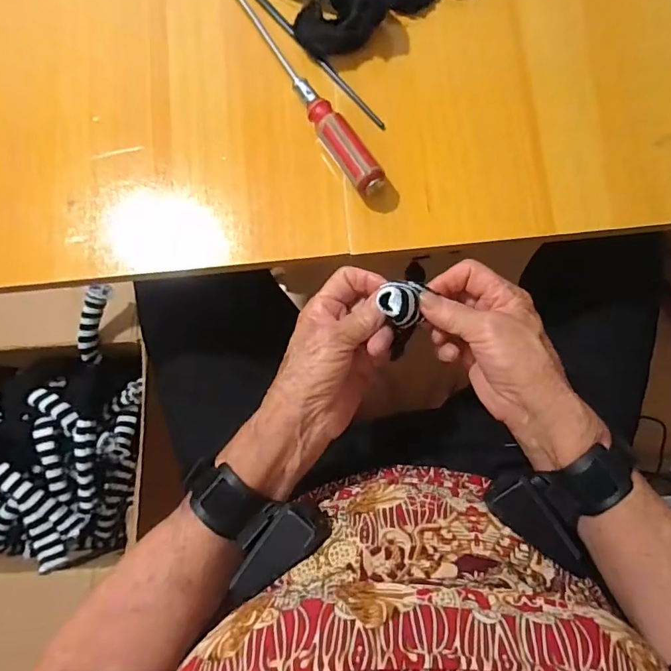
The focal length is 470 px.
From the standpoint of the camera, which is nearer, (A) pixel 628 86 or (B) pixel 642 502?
(B) pixel 642 502

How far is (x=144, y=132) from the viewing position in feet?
1.325

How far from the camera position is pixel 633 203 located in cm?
34.1

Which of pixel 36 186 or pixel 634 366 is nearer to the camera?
pixel 36 186

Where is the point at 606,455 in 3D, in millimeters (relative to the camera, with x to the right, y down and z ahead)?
(174, 76, 273)

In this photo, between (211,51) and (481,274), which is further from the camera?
(211,51)

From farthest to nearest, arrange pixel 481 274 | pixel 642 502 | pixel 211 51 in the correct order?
pixel 211 51 > pixel 481 274 > pixel 642 502

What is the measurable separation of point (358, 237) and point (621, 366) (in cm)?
34.1

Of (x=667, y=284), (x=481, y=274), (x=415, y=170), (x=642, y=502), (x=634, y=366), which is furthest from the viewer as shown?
(x=667, y=284)

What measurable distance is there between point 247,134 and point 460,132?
17.0 centimetres

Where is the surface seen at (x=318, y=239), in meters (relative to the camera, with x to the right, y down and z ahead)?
(-0.009, -0.074, 0.372)

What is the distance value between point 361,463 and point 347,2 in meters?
0.394

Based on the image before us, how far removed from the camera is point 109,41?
423mm

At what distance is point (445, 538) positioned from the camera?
0.954 feet

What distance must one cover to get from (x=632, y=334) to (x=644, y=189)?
0.632 ft

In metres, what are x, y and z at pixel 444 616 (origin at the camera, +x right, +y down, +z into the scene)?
(0.058, 0.146, 0.231)

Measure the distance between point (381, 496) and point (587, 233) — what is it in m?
0.257

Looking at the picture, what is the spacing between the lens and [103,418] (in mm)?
631

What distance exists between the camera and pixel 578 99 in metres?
0.363

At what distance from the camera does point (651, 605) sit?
255mm

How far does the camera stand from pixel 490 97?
373 mm

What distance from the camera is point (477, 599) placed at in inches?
9.77

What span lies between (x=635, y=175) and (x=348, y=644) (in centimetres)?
37.8
